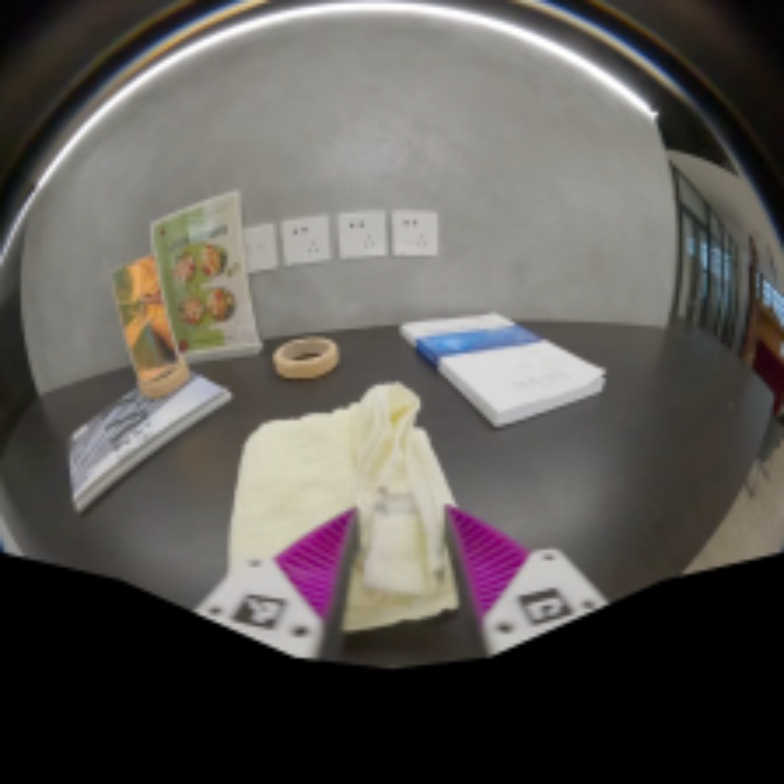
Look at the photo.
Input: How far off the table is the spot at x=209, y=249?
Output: roughly 21.1 cm
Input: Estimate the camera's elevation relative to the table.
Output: roughly 20.5 cm
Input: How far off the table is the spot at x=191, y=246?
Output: roughly 22.8 cm
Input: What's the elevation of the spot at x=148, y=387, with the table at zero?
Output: roughly 2.9 cm
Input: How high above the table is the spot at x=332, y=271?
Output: roughly 12.5 cm
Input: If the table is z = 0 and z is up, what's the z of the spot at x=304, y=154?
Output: roughly 36.9 cm
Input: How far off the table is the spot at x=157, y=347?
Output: roughly 8.3 cm
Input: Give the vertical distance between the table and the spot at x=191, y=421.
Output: roughly 0.0 cm
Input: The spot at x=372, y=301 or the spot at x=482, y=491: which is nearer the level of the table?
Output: the spot at x=482, y=491
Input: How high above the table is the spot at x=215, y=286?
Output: roughly 14.0 cm
